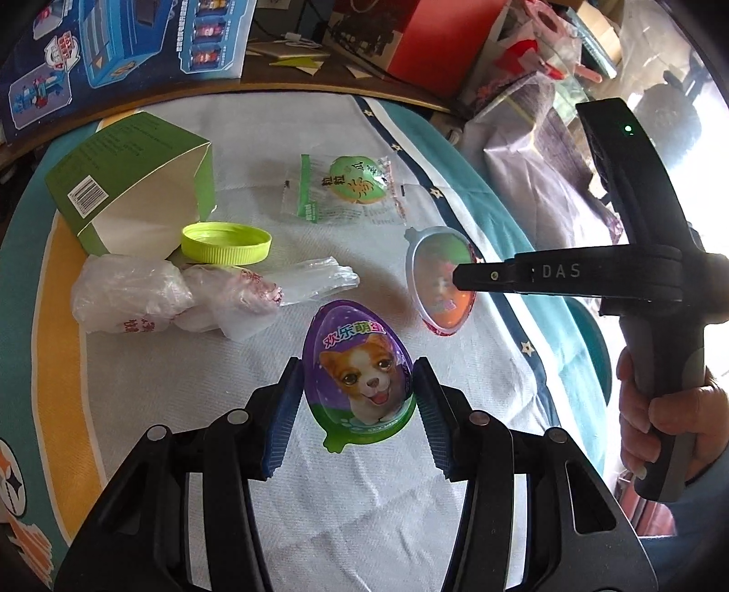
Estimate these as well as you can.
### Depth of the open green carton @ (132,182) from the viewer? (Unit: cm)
about 9.9 cm

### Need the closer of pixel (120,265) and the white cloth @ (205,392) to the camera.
pixel (120,265)

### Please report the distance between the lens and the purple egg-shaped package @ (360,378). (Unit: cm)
about 10.6 cm

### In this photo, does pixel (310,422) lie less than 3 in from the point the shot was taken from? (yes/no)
no

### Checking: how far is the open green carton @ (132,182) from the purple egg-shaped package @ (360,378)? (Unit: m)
about 0.146 m

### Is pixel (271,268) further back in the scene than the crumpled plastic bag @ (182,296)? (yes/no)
yes

